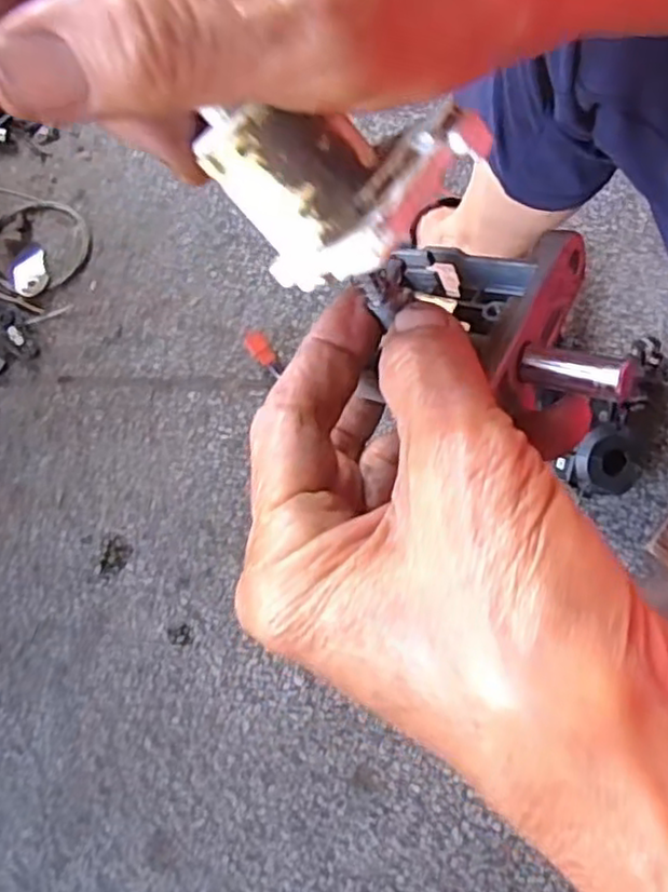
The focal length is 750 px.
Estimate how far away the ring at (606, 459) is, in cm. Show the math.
Endpoints: (606, 423), (606, 495)
Physical span ≈ 5.9 cm
Span in the image = 495 - 423 = 72 px
Depth = focal length * physical span / span in the image = 750 * 5.9 / 72 = 61.5 cm
